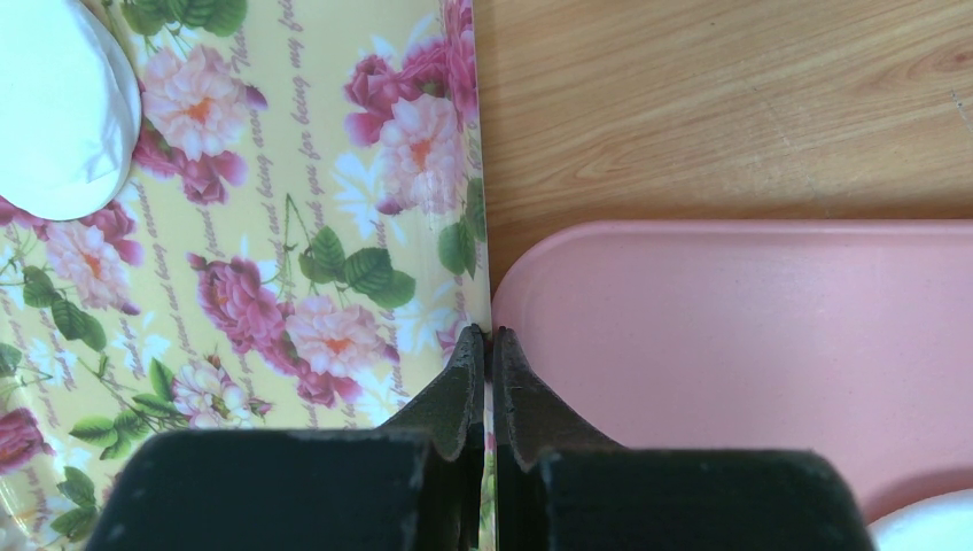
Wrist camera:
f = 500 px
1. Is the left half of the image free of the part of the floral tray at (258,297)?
no
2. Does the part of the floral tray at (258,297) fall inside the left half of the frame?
yes
